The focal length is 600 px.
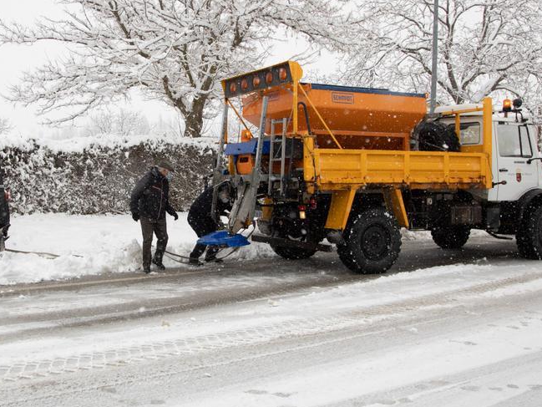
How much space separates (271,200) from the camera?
371 inches

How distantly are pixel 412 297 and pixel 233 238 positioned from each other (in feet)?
9.55

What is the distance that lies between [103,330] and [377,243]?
5112 mm

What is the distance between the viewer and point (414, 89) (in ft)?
89.5

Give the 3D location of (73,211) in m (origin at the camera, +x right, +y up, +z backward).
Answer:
(-4.97, -0.20, -14.56)

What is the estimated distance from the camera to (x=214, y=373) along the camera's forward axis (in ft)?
14.7

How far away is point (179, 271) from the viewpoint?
31.1ft

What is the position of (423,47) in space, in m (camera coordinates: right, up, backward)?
(6.44, 6.70, -26.62)

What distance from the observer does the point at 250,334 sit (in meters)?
5.61

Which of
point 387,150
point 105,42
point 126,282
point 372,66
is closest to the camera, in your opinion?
point 126,282

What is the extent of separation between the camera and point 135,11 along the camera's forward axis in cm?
1747

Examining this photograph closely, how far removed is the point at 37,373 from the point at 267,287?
422cm

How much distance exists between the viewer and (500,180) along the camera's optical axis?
11.3 m

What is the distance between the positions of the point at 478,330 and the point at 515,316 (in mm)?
872

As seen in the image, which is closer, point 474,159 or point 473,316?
point 473,316

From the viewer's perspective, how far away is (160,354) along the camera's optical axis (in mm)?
4876

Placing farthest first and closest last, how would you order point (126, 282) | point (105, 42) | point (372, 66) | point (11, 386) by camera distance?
point (372, 66)
point (105, 42)
point (126, 282)
point (11, 386)

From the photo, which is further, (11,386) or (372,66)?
(372,66)

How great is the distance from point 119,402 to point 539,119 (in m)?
26.4

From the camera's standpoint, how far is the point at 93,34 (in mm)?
17137

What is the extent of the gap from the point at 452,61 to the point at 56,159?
18.0 meters

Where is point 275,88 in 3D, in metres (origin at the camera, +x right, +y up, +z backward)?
(0.05, 1.82, -9.48)
